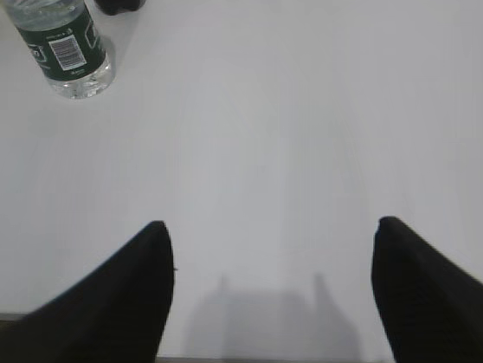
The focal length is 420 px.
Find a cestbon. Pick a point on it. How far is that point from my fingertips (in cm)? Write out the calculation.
Where the fingertips would meet: at (274, 252), depth ≈ 12.1 cm
Cestbon: at (61, 35), depth ≈ 32.9 cm
Ahead = object depth - fingertip depth = 32.9 - 12.1 = 20.8 cm
Right of the fingertips ≈ -16.6 cm
Down from the fingertips ≈ -12.4 cm
Total distance = √(ahead² + right² + down²) = √(20.8² + (-16.6)² + (-12.4)²) = 29.4 cm
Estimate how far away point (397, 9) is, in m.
0.448
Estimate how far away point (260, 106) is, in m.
0.375
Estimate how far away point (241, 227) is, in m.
0.308
